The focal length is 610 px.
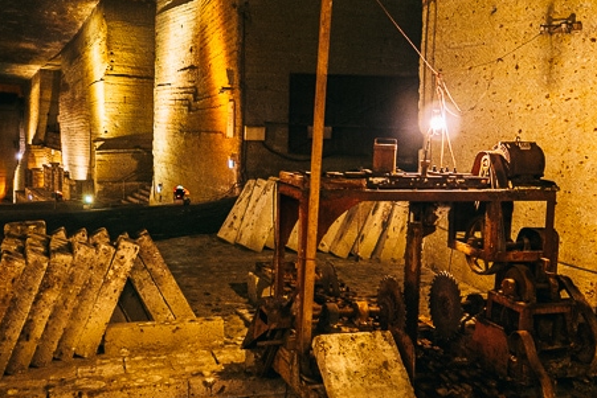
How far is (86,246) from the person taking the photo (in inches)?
205

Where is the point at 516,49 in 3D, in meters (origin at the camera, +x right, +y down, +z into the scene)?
(2.50, -1.71, 7.02)

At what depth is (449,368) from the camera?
4711mm

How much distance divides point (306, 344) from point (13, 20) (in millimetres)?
21428

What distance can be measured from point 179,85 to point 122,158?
4.68m

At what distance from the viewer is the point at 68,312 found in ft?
16.9

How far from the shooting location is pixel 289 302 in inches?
190

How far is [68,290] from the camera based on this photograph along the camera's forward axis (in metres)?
5.13

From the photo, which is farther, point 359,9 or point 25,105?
point 25,105

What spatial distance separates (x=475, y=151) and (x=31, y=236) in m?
5.31

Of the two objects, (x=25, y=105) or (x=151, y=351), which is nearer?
(x=151, y=351)

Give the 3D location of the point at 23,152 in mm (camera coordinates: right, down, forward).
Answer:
(-15072, -2536, 33433)

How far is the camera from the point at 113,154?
19.8 metres

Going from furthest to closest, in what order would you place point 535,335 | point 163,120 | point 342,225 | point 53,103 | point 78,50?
point 53,103, point 78,50, point 163,120, point 342,225, point 535,335

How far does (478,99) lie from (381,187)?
12.4 feet

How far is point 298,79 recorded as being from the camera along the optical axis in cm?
1345

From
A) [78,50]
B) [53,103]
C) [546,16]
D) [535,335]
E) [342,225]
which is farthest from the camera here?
[53,103]

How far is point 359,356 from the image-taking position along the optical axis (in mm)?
4138

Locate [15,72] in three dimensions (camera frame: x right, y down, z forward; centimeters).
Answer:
(-1396, -626, 3011)

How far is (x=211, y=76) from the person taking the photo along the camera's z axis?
14.4 meters

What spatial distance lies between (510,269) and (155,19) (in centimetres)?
1683

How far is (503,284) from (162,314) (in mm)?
3157

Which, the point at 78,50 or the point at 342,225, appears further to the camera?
the point at 78,50
